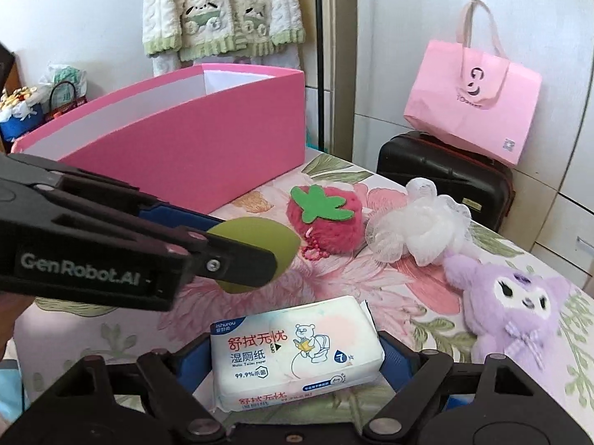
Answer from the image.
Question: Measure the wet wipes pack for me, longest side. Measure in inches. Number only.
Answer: 2.8

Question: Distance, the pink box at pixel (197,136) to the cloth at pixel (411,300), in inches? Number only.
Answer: 8.1

